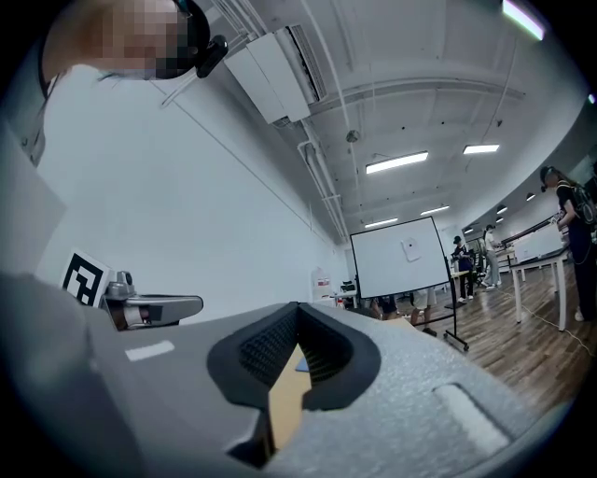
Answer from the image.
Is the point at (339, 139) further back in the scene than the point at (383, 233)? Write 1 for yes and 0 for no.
1
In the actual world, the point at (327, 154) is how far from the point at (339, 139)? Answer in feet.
About 1.3 feet.
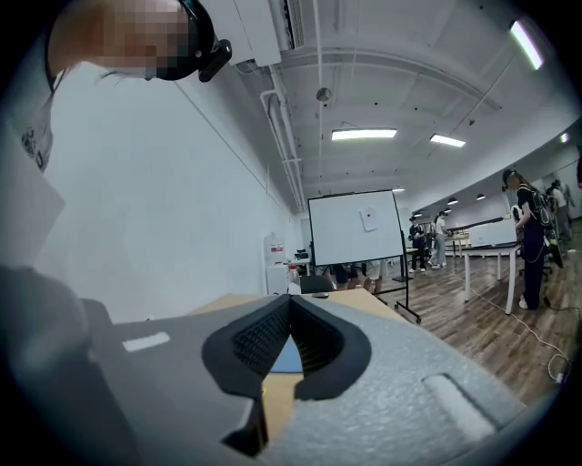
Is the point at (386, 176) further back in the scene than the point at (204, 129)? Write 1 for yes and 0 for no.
1
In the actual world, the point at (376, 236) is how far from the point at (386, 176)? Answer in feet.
About 15.2 feet.
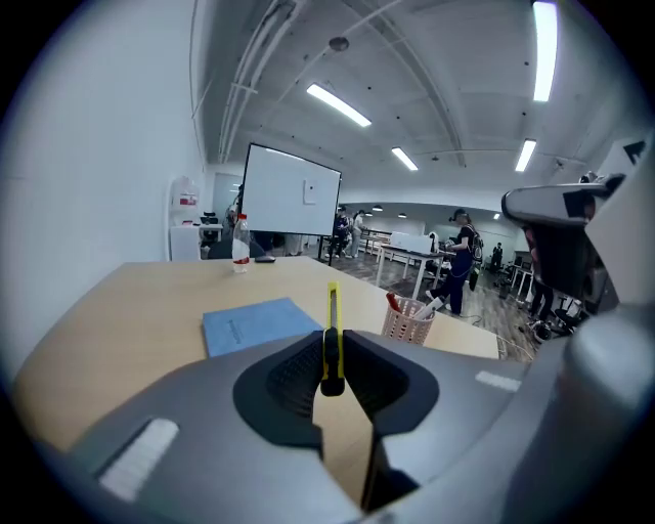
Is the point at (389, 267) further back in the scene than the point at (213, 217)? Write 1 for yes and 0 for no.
1
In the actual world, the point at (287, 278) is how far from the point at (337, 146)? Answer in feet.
About 16.9 feet.
